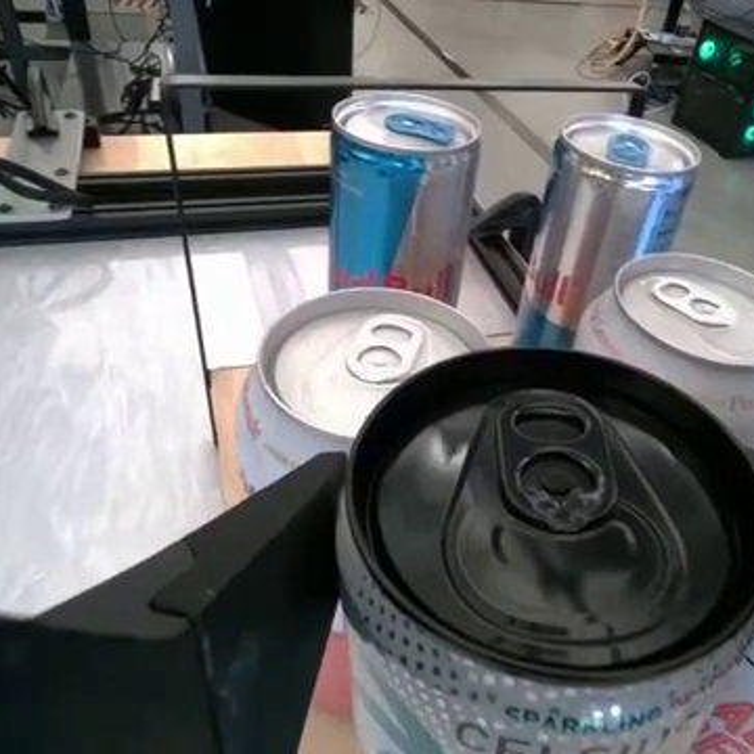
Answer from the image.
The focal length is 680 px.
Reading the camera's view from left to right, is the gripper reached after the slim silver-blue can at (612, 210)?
no
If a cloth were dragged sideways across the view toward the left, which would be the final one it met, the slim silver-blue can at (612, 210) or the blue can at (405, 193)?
the blue can
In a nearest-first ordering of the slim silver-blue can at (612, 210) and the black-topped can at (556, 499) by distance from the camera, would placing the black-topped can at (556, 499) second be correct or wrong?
wrong
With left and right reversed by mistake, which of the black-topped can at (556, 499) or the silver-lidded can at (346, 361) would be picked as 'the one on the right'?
the silver-lidded can
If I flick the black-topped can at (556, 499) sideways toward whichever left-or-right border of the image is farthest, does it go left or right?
left
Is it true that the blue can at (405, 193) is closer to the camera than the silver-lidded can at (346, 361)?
no
